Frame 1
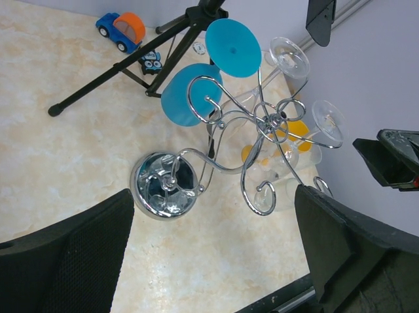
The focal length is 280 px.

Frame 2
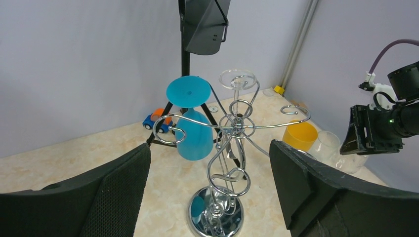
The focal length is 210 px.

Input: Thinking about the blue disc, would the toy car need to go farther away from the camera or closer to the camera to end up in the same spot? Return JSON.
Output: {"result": "closer"}
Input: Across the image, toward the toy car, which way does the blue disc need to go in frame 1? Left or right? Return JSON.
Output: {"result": "left"}
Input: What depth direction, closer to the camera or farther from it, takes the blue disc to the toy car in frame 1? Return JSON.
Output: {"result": "farther"}
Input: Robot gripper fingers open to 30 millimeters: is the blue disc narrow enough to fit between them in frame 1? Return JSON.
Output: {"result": false}
